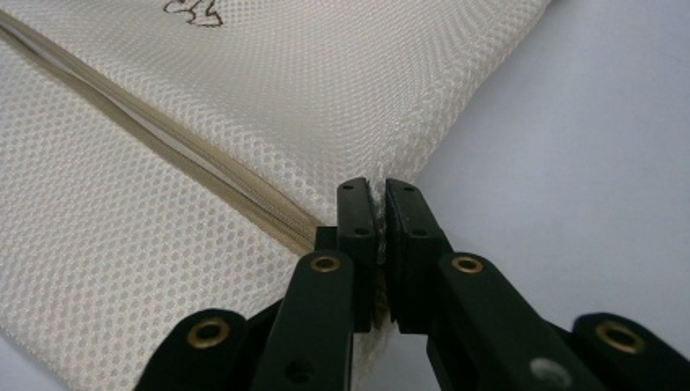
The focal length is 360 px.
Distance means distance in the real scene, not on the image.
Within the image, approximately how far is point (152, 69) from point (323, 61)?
0.272 feet

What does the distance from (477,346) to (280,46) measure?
0.184 metres

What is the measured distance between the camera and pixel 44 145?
15.1 cm

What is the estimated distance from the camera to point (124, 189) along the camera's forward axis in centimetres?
13.4

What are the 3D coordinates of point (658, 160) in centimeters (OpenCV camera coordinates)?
(13.7, -1.5, 15.4)

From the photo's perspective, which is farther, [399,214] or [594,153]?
[594,153]

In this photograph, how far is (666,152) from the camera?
6.11 inches

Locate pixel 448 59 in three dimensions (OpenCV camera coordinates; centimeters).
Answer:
(5.1, -6.7, 17.4)

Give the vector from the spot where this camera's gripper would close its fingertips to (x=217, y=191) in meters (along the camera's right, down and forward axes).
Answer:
(-0.054, -0.008, 0.014)

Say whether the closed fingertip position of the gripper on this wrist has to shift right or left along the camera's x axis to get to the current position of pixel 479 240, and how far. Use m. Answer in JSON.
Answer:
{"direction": "right", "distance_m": 0.045}

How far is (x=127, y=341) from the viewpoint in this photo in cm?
9.8

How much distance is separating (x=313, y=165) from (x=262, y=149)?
0.019m

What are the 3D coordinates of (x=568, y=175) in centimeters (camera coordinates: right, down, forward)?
(9.7, -0.9, 15.3)

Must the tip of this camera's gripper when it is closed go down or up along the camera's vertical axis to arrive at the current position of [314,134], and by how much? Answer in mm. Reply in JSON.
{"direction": "up", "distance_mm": 33}

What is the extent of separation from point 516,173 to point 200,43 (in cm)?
17.6

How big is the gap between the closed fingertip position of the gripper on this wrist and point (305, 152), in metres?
0.042

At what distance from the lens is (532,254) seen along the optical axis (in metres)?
0.137

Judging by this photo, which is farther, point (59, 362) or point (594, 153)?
point (594, 153)

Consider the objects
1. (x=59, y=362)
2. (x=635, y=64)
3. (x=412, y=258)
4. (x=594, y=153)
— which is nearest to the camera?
(x=412, y=258)

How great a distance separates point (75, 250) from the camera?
11.9cm

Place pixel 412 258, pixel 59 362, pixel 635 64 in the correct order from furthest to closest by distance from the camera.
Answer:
1. pixel 635 64
2. pixel 59 362
3. pixel 412 258

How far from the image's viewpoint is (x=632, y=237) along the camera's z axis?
0.452 ft

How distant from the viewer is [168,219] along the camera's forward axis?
122 mm

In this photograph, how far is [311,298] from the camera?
0.200ft

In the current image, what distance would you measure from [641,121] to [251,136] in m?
0.177

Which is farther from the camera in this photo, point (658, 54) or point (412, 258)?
point (658, 54)

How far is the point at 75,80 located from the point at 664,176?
269mm
